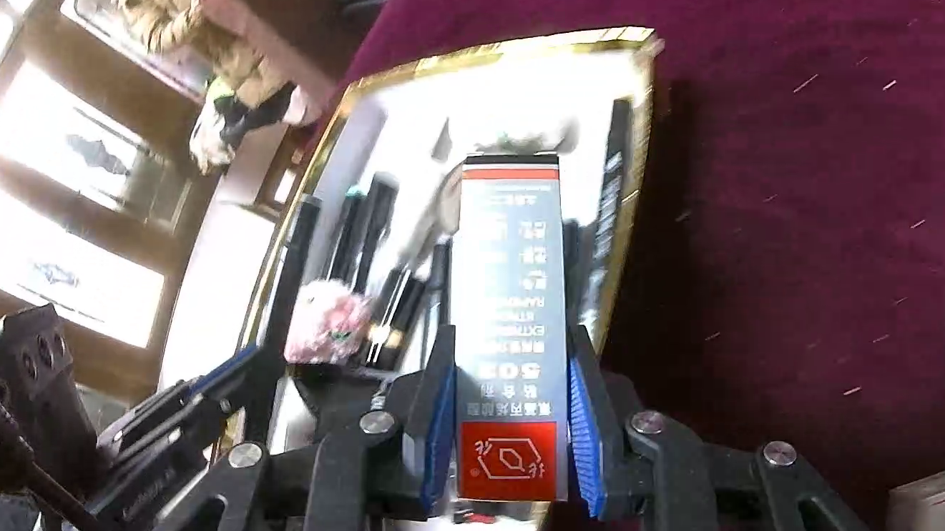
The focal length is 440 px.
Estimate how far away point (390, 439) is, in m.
0.073
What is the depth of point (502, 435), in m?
0.095
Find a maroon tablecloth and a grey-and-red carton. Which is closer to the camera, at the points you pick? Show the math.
Maroon tablecloth: at (815, 117), depth ≈ 16.9 cm
Grey-and-red carton: at (509, 290), depth ≈ 10.8 cm
Compare the depths: 10.8 < 16.9
Answer: grey-and-red carton
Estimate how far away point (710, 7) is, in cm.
22.2
